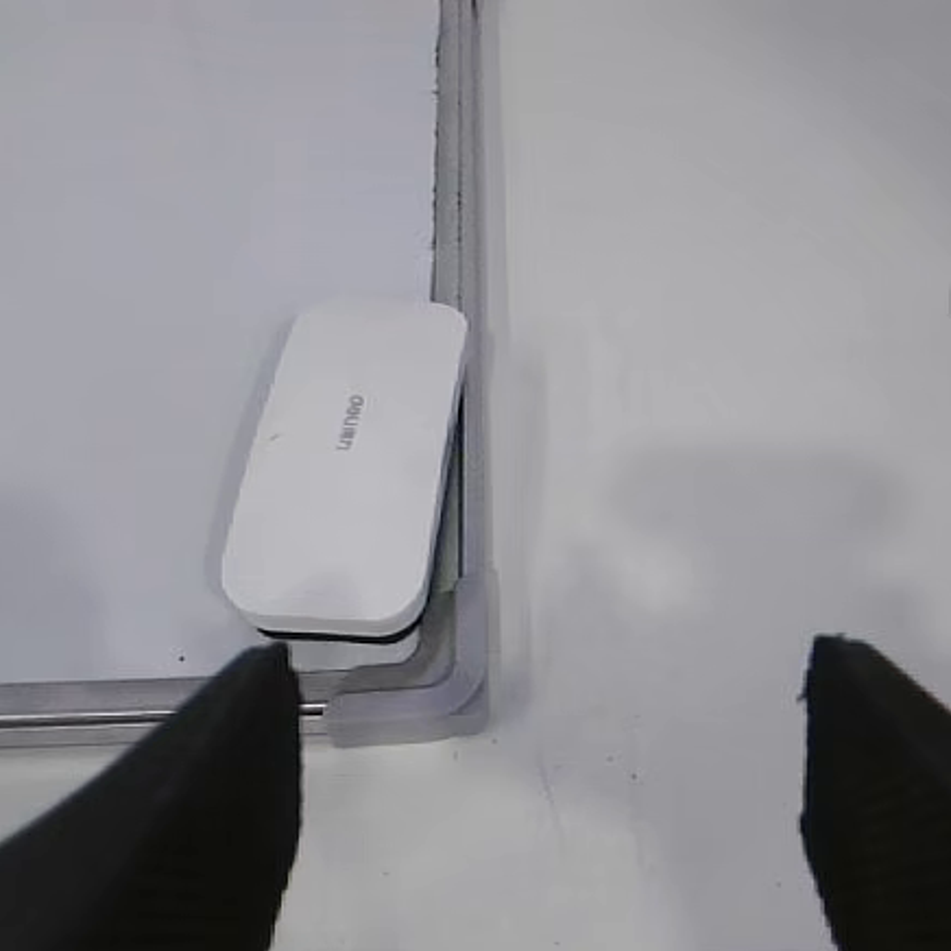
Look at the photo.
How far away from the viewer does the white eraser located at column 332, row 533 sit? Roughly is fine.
Close to 13in.

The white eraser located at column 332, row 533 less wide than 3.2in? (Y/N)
Y

